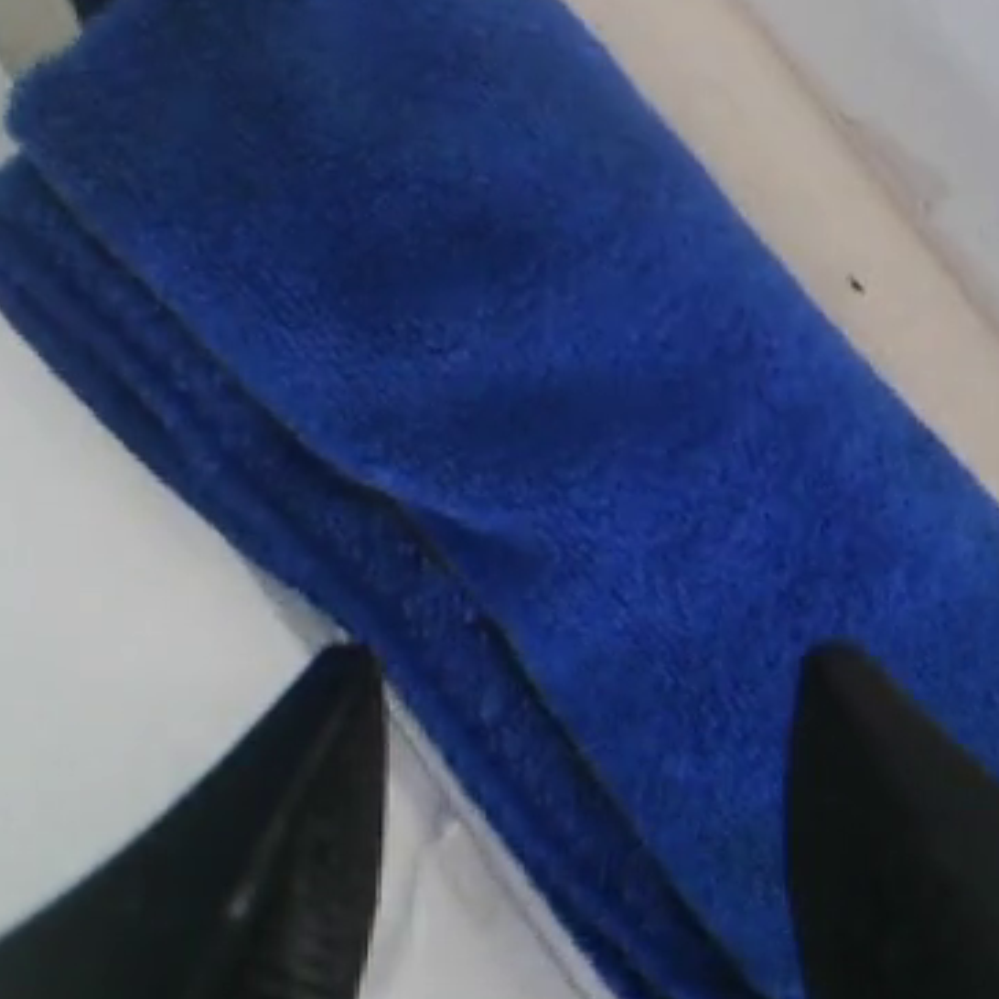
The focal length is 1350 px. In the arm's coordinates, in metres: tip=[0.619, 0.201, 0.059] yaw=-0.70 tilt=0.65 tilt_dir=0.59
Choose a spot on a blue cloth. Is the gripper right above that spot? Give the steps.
Blue cloth: pixel (341, 223)
Spot straight below the gripper: (514, 742)
Offset right in the image ≈ -0.025 m
Offset up in the image ≈ 0.057 m
Image right, in the arm's axes = (cos(yaw), sin(yaw)) = (cos(-0.70), sin(-0.70)) = (0.765, -0.644)
Image up, in the arm's axes = (-sin(yaw), cos(yaw)) = (0.644, 0.765)
Move = offset right × image right + offset up × image up = -0.025 × (0.765, -0.644) + 0.057 × (0.644, 0.765) = (0.018, 0.060) m
Target = tip + move = (0.619, 0.201) + (0.018, 0.060) = (0.637, 0.261) m
Length of the move = √(0.018² + 0.060²) = 0.063 m
Lined up (within 0.02 m)? 0.063 ≥ 0.02, so no
